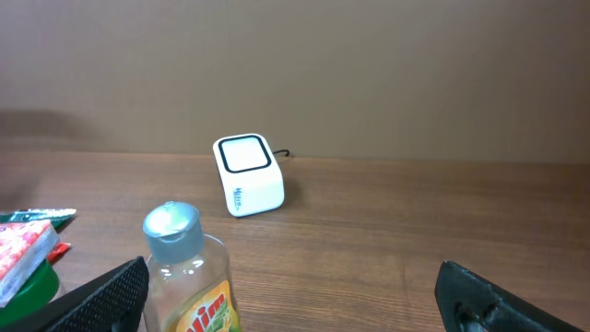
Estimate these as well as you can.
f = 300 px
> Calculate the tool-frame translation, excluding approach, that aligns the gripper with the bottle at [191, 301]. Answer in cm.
You'd move 6.1 centimeters to the left and 7.8 centimeters down.
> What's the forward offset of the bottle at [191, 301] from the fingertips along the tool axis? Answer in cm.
5.8 centimeters ahead.
